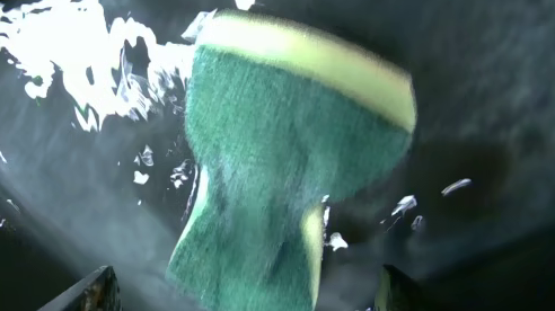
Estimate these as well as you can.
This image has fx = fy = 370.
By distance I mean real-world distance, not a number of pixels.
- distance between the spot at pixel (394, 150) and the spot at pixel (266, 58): 1.4 in
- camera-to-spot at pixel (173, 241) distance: 5.9 in
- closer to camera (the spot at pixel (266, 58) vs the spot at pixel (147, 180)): the spot at pixel (266, 58)
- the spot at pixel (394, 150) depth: 3.3 in
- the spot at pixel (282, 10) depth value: 4.1 in
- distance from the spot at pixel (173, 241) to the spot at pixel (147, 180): 1.2 in
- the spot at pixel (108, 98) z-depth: 4.9 in
